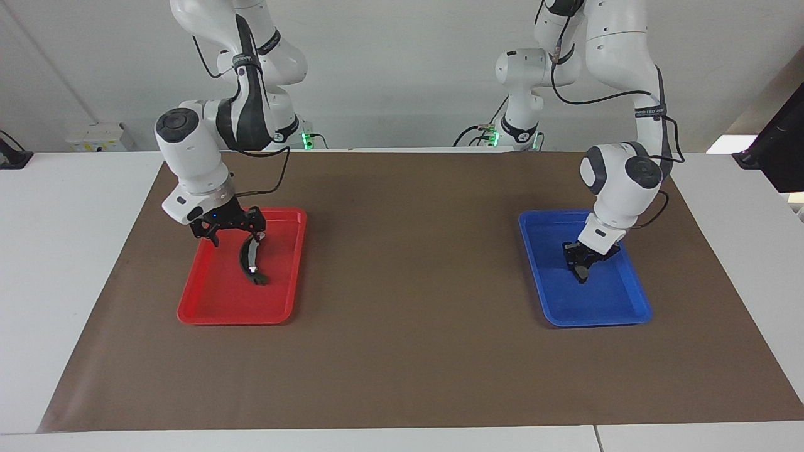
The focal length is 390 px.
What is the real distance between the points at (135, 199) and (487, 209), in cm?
101.5
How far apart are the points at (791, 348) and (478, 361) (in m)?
0.74
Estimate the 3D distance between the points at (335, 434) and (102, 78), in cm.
180.6
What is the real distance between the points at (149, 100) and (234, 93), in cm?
136.7
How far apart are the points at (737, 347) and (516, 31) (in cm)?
132.0
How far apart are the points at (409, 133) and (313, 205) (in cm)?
103.1
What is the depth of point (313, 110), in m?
1.86
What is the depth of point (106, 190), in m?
1.13
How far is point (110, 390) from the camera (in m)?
0.81
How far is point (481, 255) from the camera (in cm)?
102.8
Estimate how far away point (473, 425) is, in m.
0.79
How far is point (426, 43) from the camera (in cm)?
160.7
